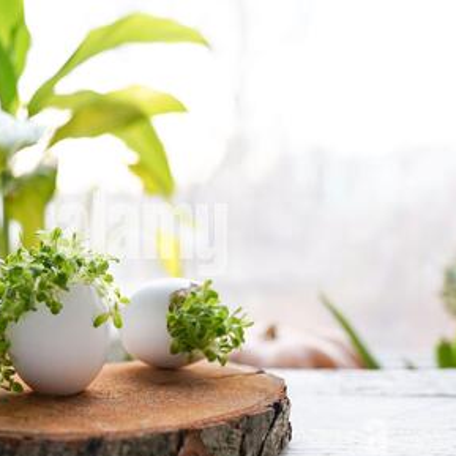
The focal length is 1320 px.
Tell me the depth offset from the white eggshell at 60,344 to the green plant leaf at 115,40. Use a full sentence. Subtracting the depth of the white eggshell at 60,344 from that of the green plant leaf at 115,40 gives 0.33 m.
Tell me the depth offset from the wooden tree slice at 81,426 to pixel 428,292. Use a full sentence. Subtracting the depth of the wooden tree slice at 81,426 from that of pixel 428,292 gives 0.78 m.
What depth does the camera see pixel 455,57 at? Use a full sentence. The camera is separated from pixel 455,57 by 1.26 m.
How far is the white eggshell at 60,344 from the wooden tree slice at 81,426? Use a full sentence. The Euclidean distance from the white eggshell at 60,344 to the wooden tree slice at 81,426 measures 0.05 m.
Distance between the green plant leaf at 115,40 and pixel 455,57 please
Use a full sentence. In the real scene, the green plant leaf at 115,40 and pixel 455,57 are separated by 0.48 m, point to point.
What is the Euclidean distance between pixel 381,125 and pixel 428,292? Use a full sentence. The Euclidean distance from pixel 381,125 to pixel 428,292 measures 0.18 m.
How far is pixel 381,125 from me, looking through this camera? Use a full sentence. Pixel 381,125 sits 1.27 m from the camera.
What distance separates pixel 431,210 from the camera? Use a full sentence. The depth at pixel 431,210 is 1.30 m.
